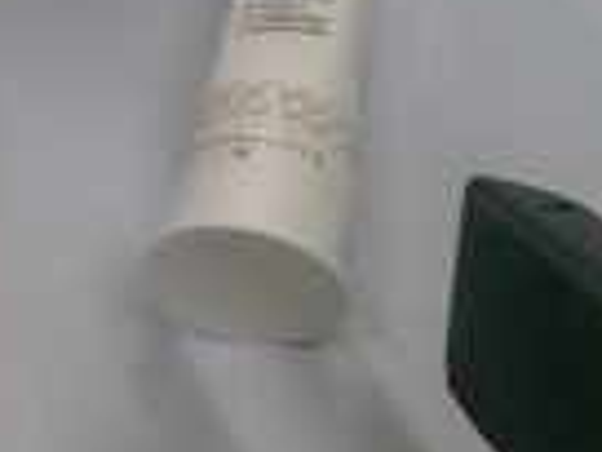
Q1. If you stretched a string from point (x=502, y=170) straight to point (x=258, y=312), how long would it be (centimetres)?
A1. Estimated: 4.5 centimetres.

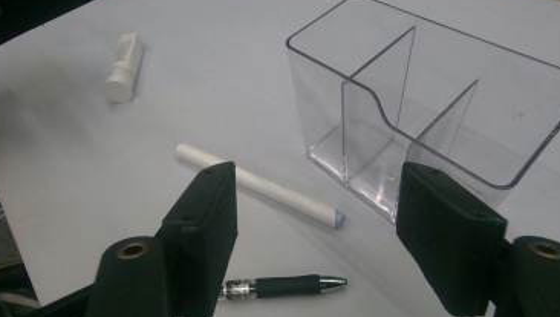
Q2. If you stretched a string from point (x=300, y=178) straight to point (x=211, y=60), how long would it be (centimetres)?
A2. Estimated: 18.0 centimetres.

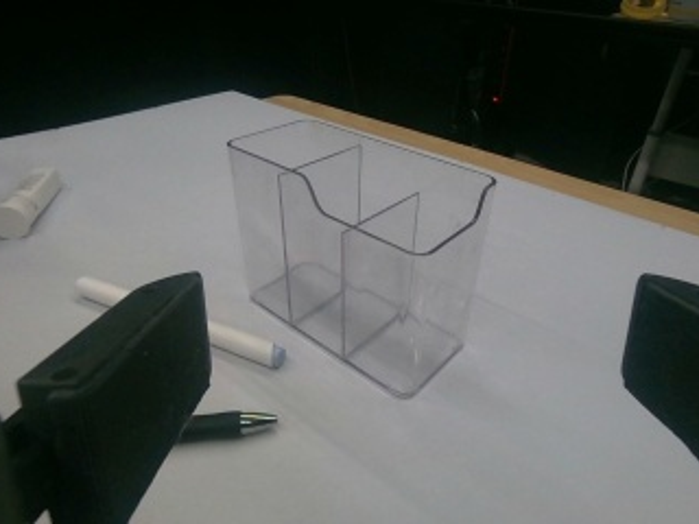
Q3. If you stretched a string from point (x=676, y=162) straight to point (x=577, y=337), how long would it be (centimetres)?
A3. Estimated: 159.7 centimetres.

